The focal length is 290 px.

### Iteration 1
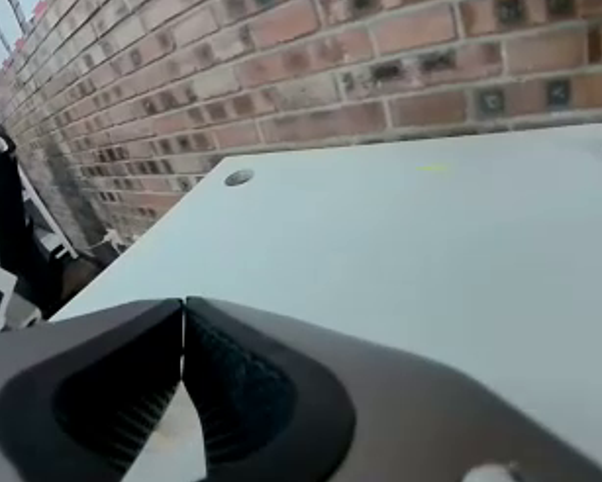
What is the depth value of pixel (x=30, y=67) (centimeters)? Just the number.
66.0
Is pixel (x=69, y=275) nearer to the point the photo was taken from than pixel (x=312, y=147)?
No
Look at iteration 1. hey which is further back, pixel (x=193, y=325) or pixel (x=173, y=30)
pixel (x=173, y=30)
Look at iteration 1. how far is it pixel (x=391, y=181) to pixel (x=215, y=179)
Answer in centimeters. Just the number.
32.7

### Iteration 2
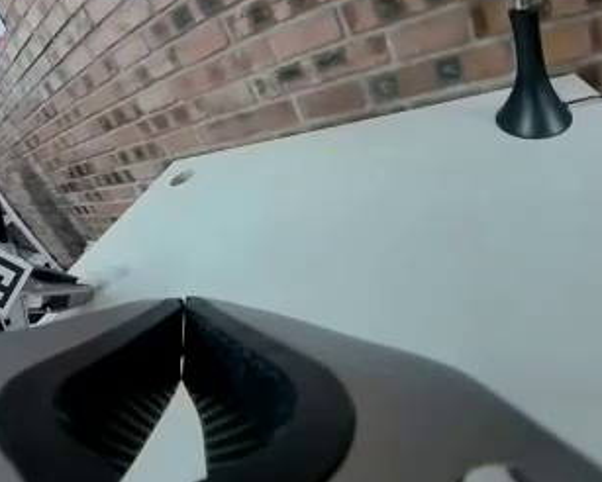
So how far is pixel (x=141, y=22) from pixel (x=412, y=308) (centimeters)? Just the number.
63.1
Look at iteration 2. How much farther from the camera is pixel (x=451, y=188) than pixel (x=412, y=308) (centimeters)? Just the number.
7.4
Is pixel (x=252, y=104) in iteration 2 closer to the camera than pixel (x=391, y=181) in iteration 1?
No
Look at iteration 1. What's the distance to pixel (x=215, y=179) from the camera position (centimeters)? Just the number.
56.3
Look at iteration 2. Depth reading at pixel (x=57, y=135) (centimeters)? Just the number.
73.9
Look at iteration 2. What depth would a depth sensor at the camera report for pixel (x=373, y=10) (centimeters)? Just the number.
36.9
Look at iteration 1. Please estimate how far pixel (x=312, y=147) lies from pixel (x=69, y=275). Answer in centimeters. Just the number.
205.3
